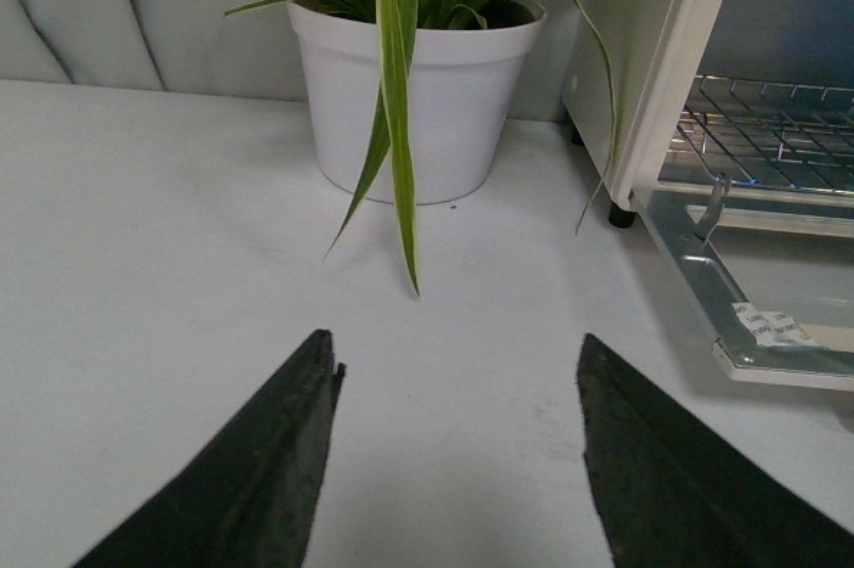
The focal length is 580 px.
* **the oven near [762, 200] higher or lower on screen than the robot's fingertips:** higher
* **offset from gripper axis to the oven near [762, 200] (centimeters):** right by 21.6, down by 8.3
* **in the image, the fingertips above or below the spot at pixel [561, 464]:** above
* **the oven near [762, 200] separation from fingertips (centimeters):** 33.0
